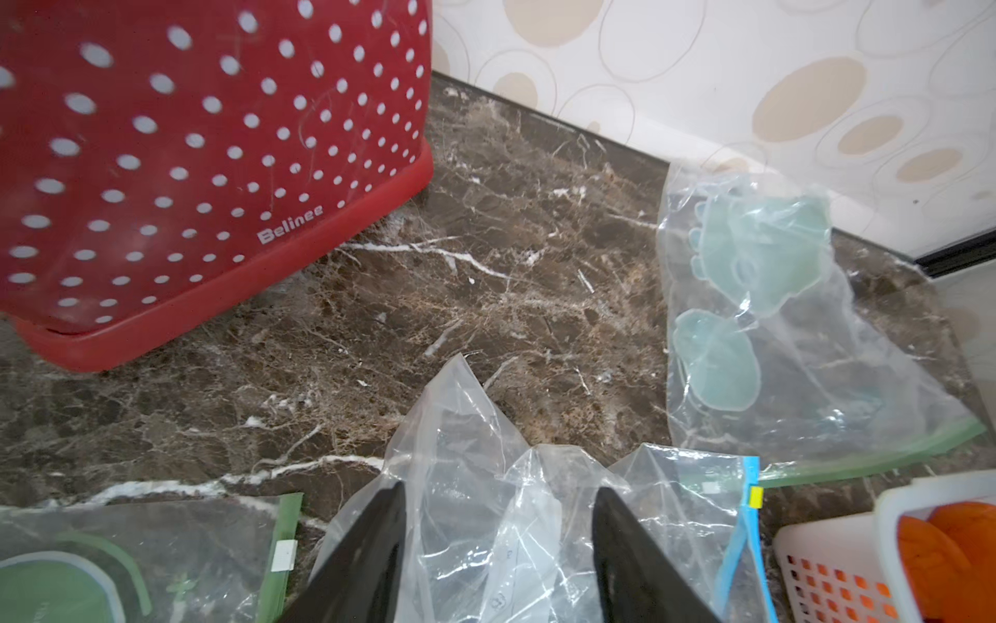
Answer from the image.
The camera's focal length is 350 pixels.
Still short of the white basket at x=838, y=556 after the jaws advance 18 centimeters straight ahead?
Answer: No.
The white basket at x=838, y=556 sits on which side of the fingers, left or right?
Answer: From the hand's current position, the white basket at x=838, y=556 is to the right.
